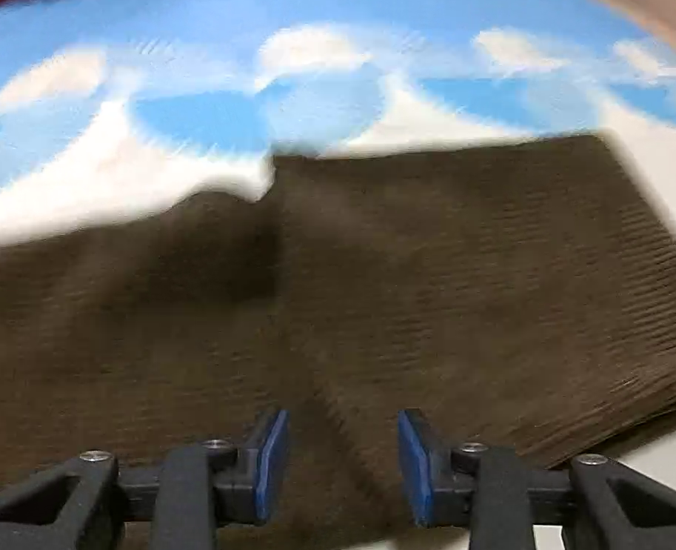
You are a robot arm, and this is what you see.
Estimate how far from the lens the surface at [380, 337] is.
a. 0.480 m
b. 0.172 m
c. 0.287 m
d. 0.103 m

c

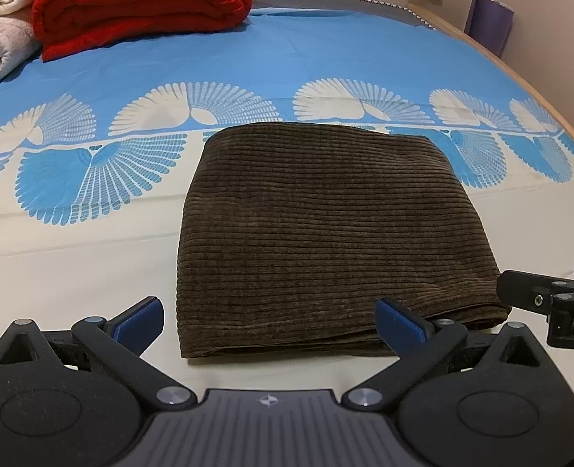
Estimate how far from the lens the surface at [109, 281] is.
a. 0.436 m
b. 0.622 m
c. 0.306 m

c

